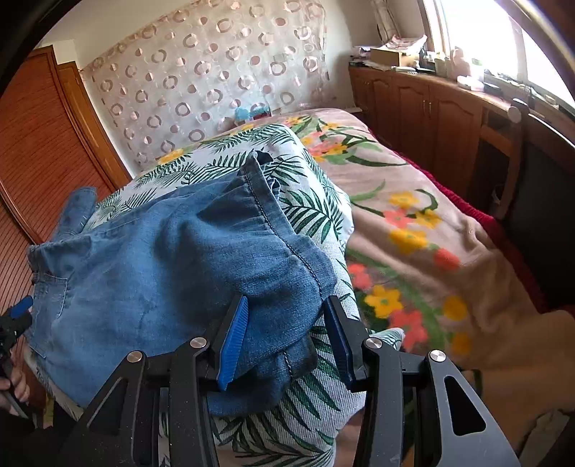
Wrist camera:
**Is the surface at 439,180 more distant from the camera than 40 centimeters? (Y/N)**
Y

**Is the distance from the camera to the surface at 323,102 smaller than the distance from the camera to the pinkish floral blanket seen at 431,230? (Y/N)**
N

